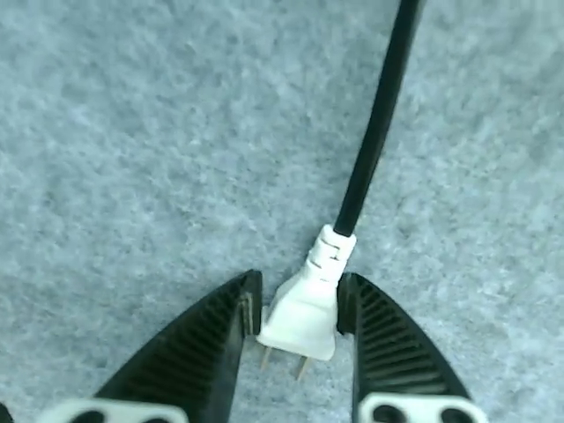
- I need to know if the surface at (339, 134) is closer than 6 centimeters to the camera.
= No.
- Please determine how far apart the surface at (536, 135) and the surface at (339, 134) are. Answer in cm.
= 5.0
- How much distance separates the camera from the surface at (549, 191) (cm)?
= 10.9
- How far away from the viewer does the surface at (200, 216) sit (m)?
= 0.111
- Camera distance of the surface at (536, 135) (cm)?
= 10.2
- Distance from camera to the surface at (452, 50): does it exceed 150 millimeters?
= No.
